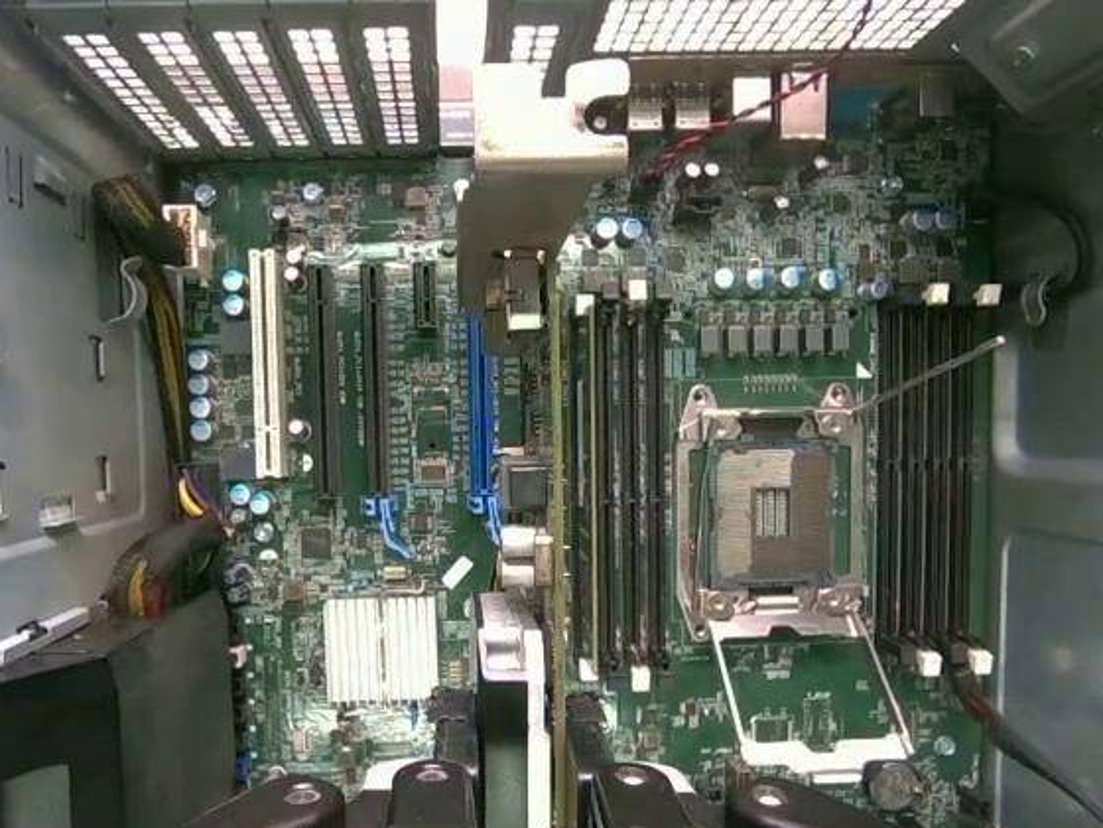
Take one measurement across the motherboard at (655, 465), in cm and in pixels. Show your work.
Physical span ≈ 31.2 cm
Edges: (197, 465), (981, 465)
Apparent span = 981 − 197 = 784 px
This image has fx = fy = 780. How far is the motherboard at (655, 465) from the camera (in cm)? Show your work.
Distance = focal length × physical span ÷ apparent span = 780 × 31.2 ÷ 784 = 31.0 cm
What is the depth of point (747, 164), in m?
0.302
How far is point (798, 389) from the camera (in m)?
0.308
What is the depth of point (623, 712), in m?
0.314
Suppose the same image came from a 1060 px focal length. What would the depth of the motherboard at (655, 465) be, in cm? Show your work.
Distance = focal length × physical span ÷ apparent span = 1060 × 31.2 ÷ 784 = 42.2 cm
